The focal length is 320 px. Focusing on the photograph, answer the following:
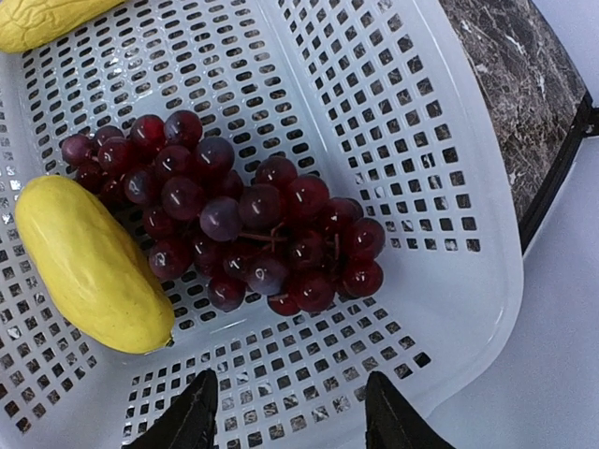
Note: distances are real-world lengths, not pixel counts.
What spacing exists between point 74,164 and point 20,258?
0.066 m

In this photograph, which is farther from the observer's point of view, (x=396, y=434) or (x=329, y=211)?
(x=329, y=211)

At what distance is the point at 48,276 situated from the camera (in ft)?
0.423

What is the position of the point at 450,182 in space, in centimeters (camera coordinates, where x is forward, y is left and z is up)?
(13.2, -7.2, 1.9)

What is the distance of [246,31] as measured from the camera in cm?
18.5

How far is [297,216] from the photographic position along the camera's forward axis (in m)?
0.141

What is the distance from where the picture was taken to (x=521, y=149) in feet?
0.772

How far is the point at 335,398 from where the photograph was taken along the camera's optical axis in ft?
0.444

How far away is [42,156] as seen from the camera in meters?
0.167

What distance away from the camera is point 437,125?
0.409ft

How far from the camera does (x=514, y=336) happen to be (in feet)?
0.784

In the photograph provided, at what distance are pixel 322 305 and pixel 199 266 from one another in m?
0.064

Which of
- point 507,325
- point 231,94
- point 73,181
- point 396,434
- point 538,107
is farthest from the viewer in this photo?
point 538,107

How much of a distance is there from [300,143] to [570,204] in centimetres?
33.0

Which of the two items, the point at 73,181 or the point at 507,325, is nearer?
the point at 507,325

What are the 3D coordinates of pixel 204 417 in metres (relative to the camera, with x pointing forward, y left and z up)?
(0.077, 0.024, -0.054)

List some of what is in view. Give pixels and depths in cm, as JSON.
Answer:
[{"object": "grapes", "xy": [244, 215], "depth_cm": 13.6}]

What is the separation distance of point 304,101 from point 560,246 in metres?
0.305
